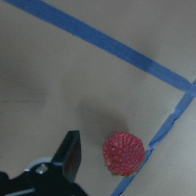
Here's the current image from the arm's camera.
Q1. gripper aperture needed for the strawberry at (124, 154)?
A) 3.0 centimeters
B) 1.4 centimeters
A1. A

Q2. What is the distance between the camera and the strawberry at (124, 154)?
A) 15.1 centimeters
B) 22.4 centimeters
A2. A

